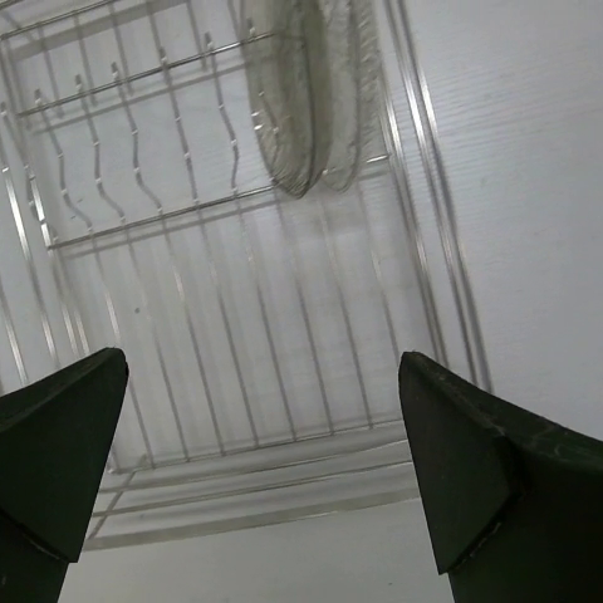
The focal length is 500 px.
The rack seen at [200, 327] sits 26.6 centimeters from the gripper's fingertips.
